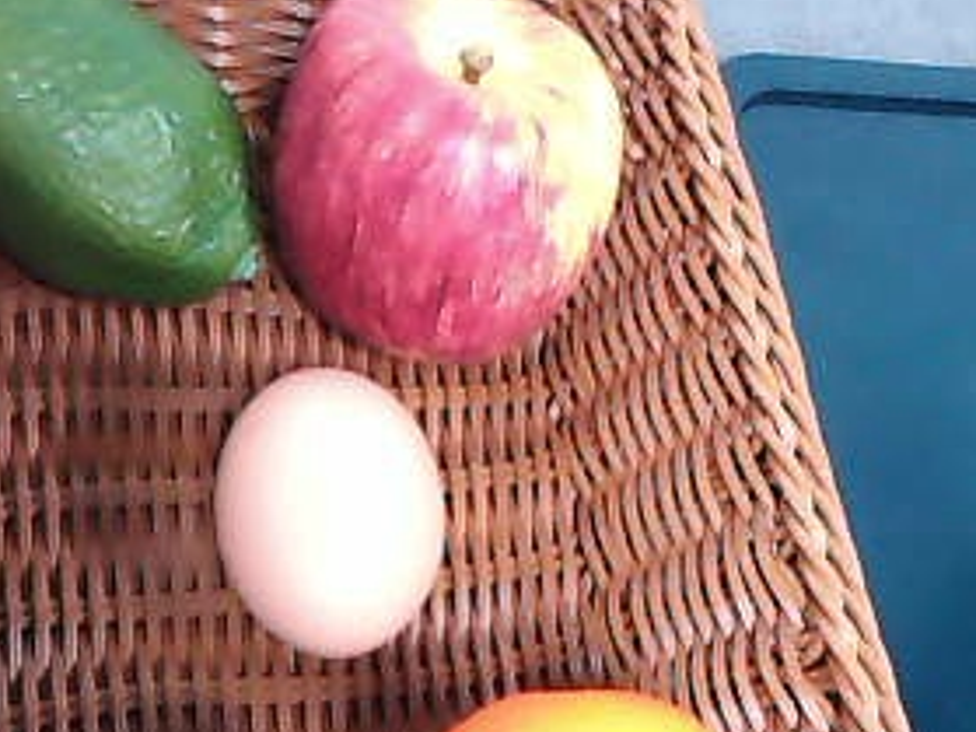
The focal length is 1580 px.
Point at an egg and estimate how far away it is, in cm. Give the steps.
Position in the image: (327, 478)
Edges: (328, 369), (328, 656)
Size in the image = 656 - 369 = 287 px
Physical size ≈ 5.6 cm
Depth = focal length * physical size / size in the image = 1580 * 5.6 / 287 = 30.8 cm
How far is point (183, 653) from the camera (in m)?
0.315
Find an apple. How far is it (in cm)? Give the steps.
Position in the image: (446, 183)
Edges: (279, 136), (610, 207)
Size in the image = sqrt((610 - 279)^2 + (207 - 136)^2) = 339 px
Physical size ≈ 6.7 cm
Depth = focal length * physical size / size in the image = 1580 * 6.7 / 339 = 31.2 cm
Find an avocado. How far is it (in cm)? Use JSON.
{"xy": [40, 103], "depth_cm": 29.5}
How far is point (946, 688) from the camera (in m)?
0.381
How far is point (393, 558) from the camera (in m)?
0.299
